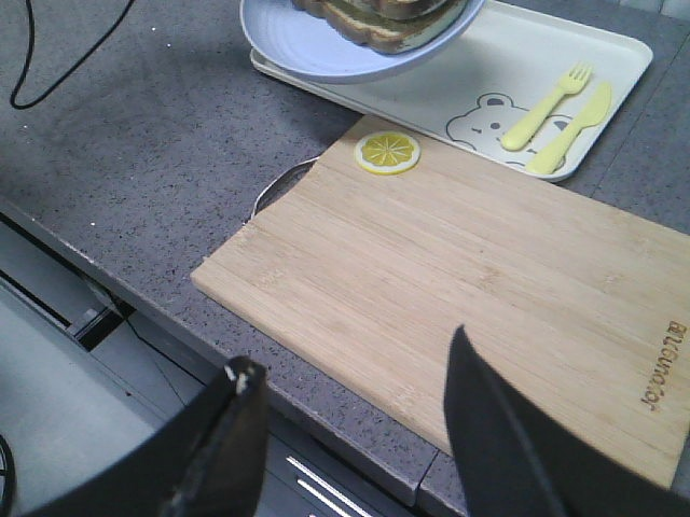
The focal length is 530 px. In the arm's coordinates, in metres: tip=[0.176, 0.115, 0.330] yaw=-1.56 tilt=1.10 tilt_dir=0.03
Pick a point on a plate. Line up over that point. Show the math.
Plate: at (298, 42)
Where the gripper would land: below the picture
Gap right in the picture ≈ -0.048 m
Gap up in the picture ≈ 0.418 m
Picture right, in the arm's axes = (cos(yaw), sin(yaw)) = (cos(-1.56), sin(-1.56)) = (0.011, -1.000)
Picture up, in the arm's axes = (-sin(yaw), cos(yaw)) = (1.000, 0.011)
Move = gap right · picture right + gap up · picture up = -0.048 · (0.011, -1.000) + 0.418 · (1.000, 0.011) = (0.417, 0.053) m
New position = tip + move = (0.176, 0.115) + (0.417, 0.053) = (0.593, 0.168) m
Length of the move = √(0.417² + 0.053²) = 0.420 m
Lined up before the move (within 0.02 m)? 0.420 ≥ 0.02, so no
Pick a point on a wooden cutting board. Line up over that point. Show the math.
Wooden cutting board: at (362, 269)
Where the gripper would land: below the picture
Gap right in the picture ≈ 0.002 m
Gap up in the picture ≈ 0.198 m
Picture right, in the arm's axes = (cos(yaw), sin(yaw)) = (cos(-1.56), sin(-1.56)) = (0.011, -1.000)
Picture up, in the arm's axes = (-sin(yaw), cos(yaw)) = (1.000, 0.011)
Move = gap right · picture right + gap up · picture up = 0.002 · (0.011, -1.000) + 0.198 · (1.000, 0.011) = (0.198, 0.000) m
New position = tip + move = (0.176, 0.115) + (0.198, 0.000) = (0.374, 0.115) m
Length of the move = √(0.198² + 0.000²) = 0.198 m
Lined up before the move (within 0.02 m)? 0.198 ≥ 0.02, so no
